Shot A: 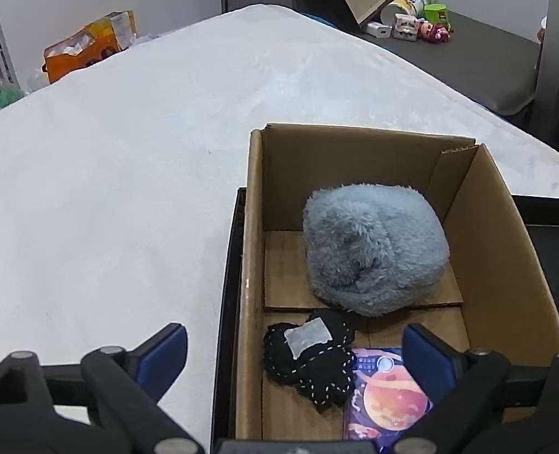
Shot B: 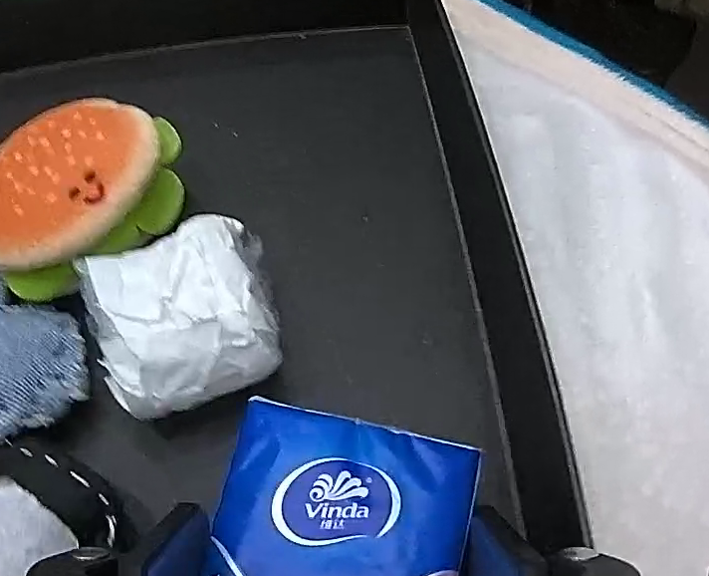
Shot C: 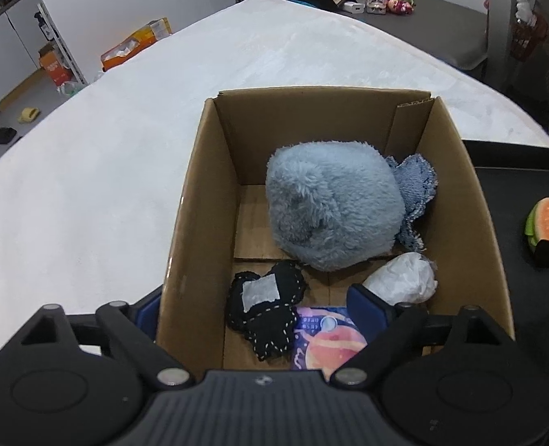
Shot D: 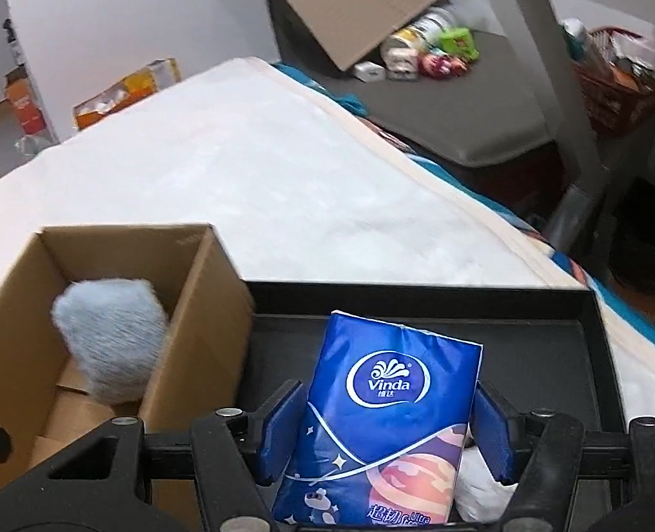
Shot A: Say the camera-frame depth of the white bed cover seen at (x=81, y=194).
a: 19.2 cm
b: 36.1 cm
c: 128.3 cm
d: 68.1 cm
b: 36.1 cm

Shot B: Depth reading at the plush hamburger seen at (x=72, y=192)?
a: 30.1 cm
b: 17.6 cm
b: 17.6 cm

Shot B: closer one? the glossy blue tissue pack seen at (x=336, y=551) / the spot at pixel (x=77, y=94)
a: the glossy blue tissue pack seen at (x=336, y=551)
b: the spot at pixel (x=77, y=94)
a: the glossy blue tissue pack seen at (x=336, y=551)

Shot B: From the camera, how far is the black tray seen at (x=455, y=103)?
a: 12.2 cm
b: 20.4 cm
b: 20.4 cm

